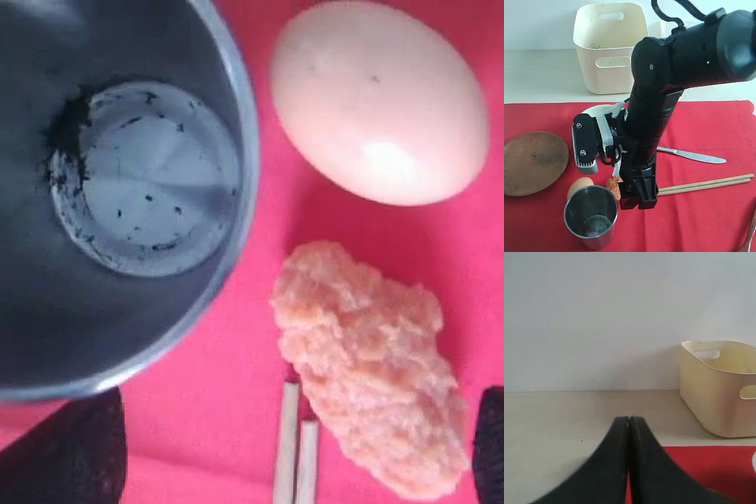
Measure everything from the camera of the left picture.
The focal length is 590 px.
teleop here, will the nugget at (370, 365) fit between the pads at 0.09 m open? Reply YES or NO. Answer: YES
Tell me the distance between the camera and the nugget at (370, 365). Answer: 0.146 m
Next: overall length of the nugget at (370, 365). Answer: 0.068 m
